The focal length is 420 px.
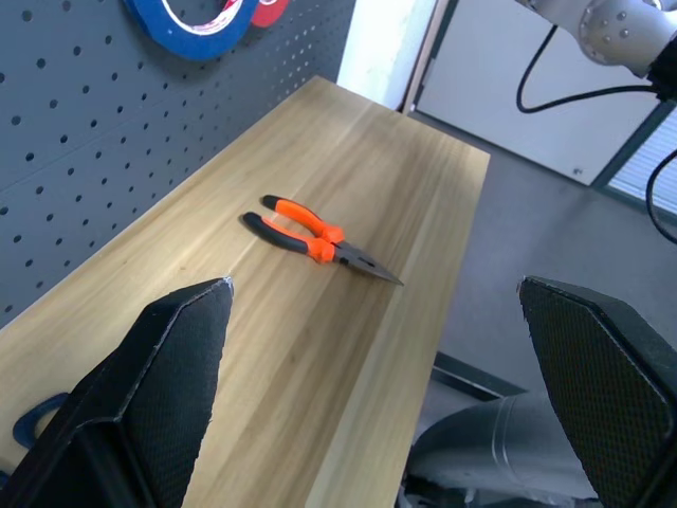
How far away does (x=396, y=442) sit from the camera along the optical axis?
0.296 metres

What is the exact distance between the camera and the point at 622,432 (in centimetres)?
6.4

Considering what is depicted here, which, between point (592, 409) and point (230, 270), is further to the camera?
point (230, 270)

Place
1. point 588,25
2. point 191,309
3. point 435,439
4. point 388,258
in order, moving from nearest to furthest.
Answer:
point 191,309 < point 588,25 < point 388,258 < point 435,439

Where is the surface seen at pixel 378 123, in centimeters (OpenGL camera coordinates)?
(5.9, 18.9, -59.7)

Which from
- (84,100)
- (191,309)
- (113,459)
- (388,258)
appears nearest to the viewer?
(113,459)

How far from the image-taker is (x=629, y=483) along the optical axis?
0.202ft

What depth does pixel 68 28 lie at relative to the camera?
232 millimetres

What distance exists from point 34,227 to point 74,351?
0.088m

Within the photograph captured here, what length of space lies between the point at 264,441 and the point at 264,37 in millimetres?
388

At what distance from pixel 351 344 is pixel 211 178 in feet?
0.735

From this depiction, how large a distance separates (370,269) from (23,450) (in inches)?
10.96

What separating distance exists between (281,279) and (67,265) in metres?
0.166

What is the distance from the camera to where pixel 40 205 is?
27.1cm

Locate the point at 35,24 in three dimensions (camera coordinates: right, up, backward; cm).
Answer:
(-15.6, 12.0, -21.6)

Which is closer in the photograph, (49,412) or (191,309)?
(191,309)

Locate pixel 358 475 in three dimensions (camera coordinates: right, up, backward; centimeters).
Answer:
(1.4, -14.5, -27.5)

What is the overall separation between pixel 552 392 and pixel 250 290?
28.8 cm

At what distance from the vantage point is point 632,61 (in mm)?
321

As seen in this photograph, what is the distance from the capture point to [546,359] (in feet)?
0.290

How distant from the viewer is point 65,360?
0.921 ft

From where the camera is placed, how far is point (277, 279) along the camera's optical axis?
14.34 inches

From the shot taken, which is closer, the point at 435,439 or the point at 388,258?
the point at 388,258
